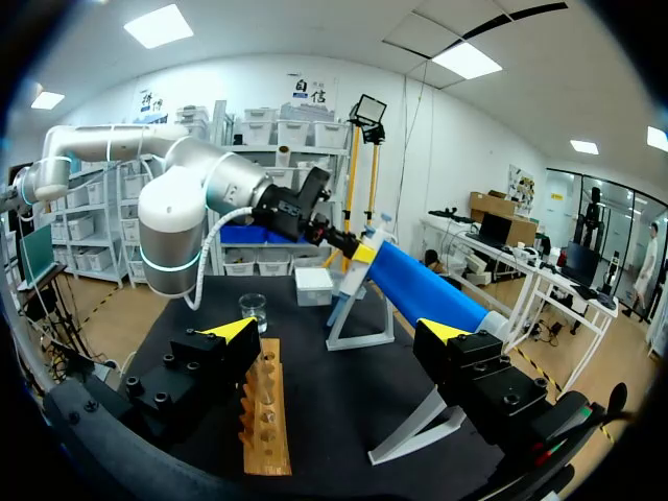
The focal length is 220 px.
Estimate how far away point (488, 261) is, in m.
2.63
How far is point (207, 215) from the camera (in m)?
1.76
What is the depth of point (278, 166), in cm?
163.7
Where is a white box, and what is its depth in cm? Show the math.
Location: (314, 281)
Edges: (296, 287), (332, 287)
Size in pixels = 332 - 296 = 36 px
Real size ≈ 10.2 cm
Depth = focal length * real size / size in pixels = 220 * 10.2 / 36 = 62.3 cm
